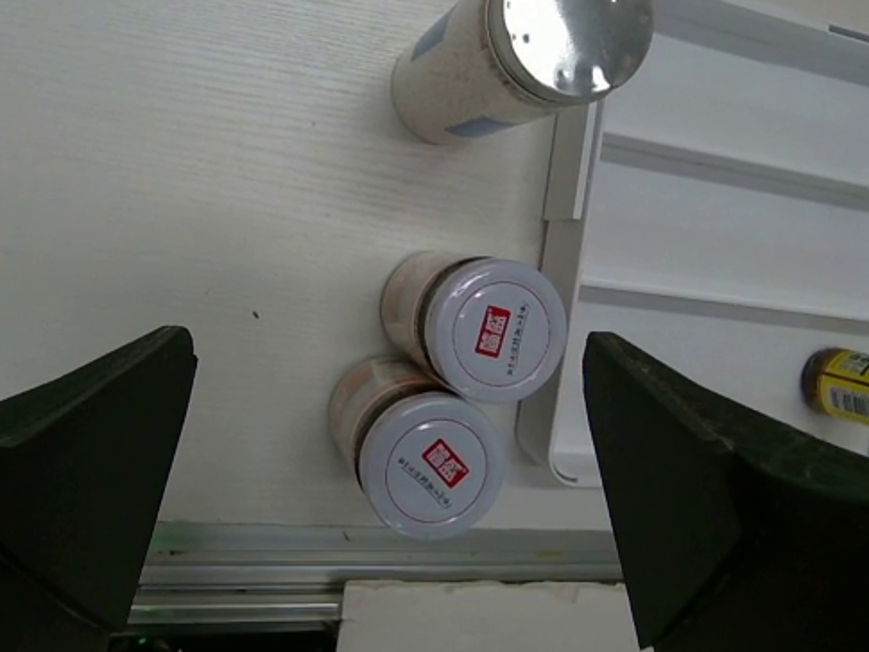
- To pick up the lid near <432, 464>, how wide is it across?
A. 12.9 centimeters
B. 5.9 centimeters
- B. 5.9 centimeters
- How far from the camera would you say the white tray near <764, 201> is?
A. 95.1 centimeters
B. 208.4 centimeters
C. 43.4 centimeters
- C. 43.4 centimeters
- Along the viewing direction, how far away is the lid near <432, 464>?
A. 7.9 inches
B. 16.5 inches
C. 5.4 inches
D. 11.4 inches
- D. 11.4 inches
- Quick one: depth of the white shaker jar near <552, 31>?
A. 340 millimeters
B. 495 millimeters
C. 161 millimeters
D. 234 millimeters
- D. 234 millimeters
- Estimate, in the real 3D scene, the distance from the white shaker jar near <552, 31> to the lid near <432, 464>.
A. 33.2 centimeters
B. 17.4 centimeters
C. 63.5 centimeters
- B. 17.4 centimeters
